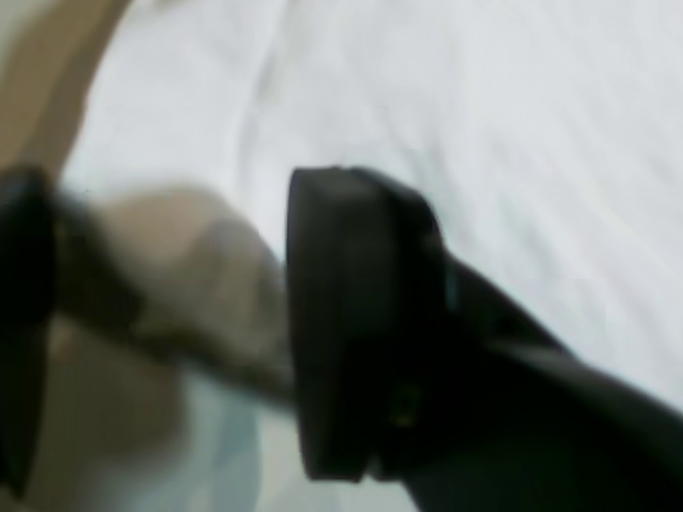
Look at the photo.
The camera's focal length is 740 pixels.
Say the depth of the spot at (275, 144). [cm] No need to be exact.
14
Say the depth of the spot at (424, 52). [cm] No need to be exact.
18
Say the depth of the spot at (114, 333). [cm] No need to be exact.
12
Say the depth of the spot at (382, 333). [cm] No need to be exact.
8
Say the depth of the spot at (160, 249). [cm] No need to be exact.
12
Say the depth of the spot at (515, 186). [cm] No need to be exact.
18
